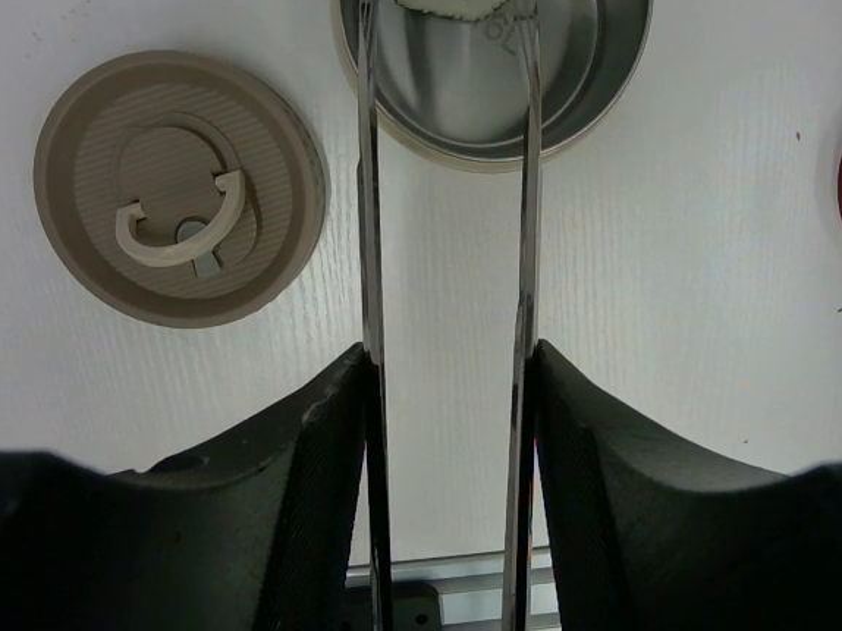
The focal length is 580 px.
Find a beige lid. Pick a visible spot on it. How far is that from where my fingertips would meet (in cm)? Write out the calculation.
Where the fingertips would meet: at (446, 353), depth ≈ 14.9 cm
Beige lid: at (182, 190), depth ≈ 23.9 cm
Ahead = object depth - fingertip depth = 23.9 - 14.9 = 9.0 cm
Right of the fingertips ≈ -11.1 cm
Down from the fingertips ≈ -5.7 cm
Total distance = sqrt(ahead^2 + right^2 + down^2) = sqrt(9.0^2 + (-11.1)^2 + (-5.7)^2) = 15.4 cm
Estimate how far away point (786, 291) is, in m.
0.285
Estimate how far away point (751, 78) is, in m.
0.260
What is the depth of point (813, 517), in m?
0.037
